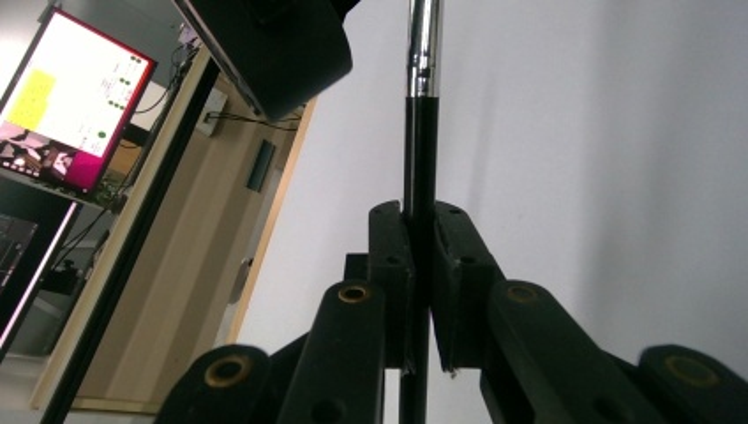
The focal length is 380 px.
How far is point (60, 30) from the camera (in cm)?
142.2
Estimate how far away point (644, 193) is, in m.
0.138
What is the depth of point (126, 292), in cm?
121.6
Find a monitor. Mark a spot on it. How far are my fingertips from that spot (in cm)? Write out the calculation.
Where the fingertips would meet: pixel (407, 237), depth: about 11.4 cm
Monitor: pixel (71, 98), depth: about 145.0 cm
Forward = object depth - fingertip depth = 145.0 - 11.4 = 133.6 cm
Right of the fingertips: about -116.9 cm
Down from the fingertips: about -44.3 cm
Straight-line distance = sqrt(forward^2 + right^2 + down^2) = sqrt(133.6^2 + (-116.9)^2 + (-44.3)^2) = 183.0 cm
